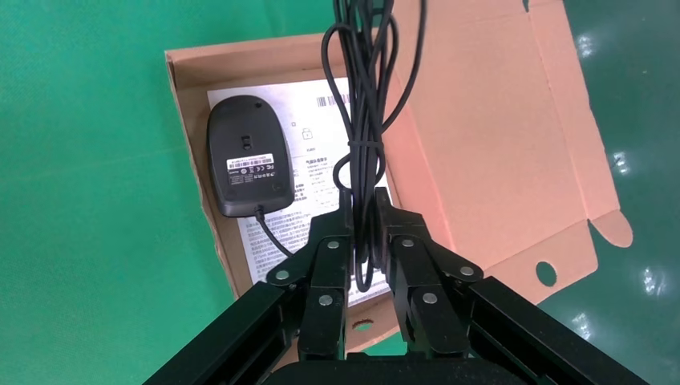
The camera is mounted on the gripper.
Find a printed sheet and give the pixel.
[321, 172]
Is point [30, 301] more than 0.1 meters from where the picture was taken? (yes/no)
Yes
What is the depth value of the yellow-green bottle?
No yellow-green bottle in view
